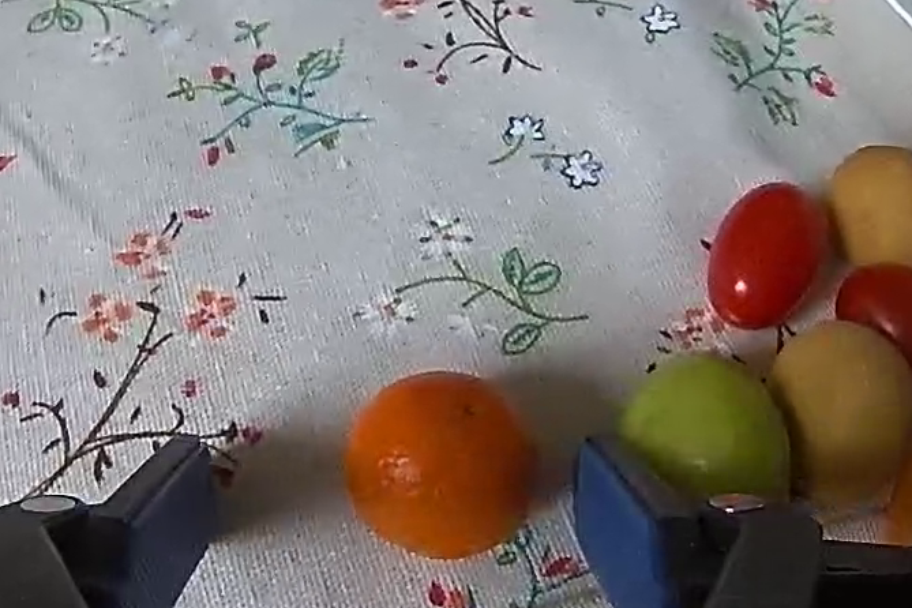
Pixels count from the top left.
Suppose you trimmed away the left half of the picture. Would most of the cloth at 222,68 remain?
no
If this photo were rotated 180 degrees, which side of the orange at 442,462 would the green fruit at 700,419 be on: right or left?
left
With a horizontal ruler's zero at the left edge of the photo, which has the smaller reading, the green fruit at 700,419 or the orange at 442,462?
the orange
